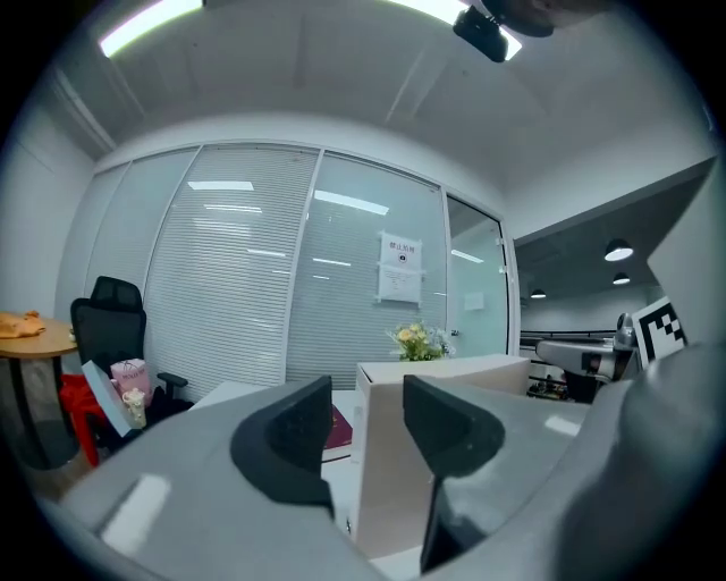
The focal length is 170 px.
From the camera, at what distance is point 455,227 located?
4.445ft

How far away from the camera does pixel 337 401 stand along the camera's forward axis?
0.64 meters

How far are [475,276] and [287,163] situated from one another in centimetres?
180.1

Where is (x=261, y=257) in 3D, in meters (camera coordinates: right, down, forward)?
(-0.593, -0.206, 0.896)

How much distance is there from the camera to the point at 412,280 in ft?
3.67

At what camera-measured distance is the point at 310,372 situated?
89.8cm

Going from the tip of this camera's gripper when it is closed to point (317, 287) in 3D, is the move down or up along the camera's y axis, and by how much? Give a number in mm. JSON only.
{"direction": "up", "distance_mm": 81}

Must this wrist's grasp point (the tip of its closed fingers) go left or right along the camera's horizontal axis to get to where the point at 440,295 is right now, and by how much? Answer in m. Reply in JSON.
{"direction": "right", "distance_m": 0.549}

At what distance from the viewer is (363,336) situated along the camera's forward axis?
1002mm

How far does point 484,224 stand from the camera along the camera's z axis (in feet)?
4.90

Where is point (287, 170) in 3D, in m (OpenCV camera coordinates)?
(-0.533, -0.855, 0.992)

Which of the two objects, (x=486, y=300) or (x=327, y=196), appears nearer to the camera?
(x=327, y=196)

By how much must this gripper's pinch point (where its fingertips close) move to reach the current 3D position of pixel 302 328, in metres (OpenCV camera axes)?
(-0.353, 0.149, 0.808)

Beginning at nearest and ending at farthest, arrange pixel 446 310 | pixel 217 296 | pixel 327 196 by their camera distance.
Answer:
pixel 217 296, pixel 327 196, pixel 446 310

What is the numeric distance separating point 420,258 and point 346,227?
0.55m

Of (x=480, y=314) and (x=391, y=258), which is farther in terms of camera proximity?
(x=480, y=314)

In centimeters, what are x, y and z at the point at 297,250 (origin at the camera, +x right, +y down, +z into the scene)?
(-38.5, -24.7, 94.6)

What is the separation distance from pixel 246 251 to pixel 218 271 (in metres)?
0.21

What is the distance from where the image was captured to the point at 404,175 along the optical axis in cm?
122.7

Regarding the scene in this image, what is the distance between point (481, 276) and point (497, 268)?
28.4 centimetres

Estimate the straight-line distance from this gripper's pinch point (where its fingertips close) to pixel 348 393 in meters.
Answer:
0.76

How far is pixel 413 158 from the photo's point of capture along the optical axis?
4.158 ft

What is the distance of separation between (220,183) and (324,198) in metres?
0.77

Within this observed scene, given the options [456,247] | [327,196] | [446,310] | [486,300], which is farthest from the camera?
[486,300]

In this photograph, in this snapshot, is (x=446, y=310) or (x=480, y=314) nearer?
(x=446, y=310)

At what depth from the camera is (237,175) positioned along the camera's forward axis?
0.90m

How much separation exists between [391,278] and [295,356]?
0.75 meters
